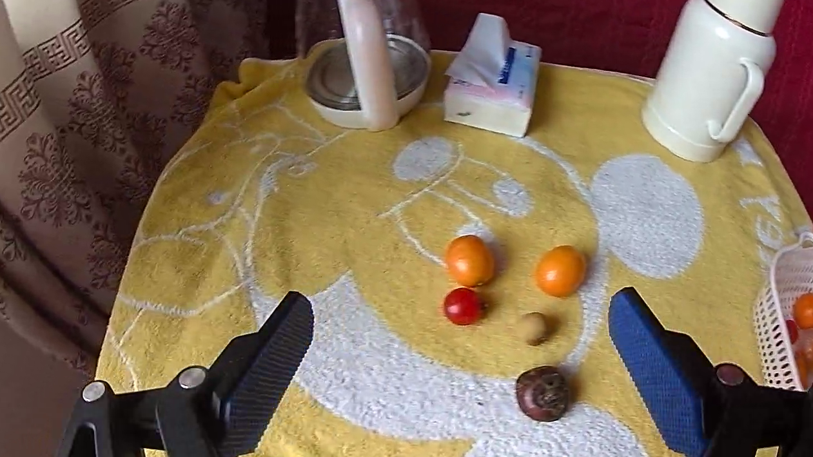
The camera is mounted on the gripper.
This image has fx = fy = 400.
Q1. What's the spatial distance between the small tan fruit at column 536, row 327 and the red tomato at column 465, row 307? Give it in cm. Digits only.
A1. 5.5

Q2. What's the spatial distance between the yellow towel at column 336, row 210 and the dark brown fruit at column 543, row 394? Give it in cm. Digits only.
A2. 23.8

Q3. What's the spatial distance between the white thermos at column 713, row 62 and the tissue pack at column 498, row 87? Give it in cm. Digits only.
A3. 23.7

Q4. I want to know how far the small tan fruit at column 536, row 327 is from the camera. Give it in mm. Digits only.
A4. 273

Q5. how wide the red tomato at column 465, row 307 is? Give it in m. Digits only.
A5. 0.031

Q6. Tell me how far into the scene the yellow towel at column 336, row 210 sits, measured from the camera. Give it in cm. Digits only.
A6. 35.3

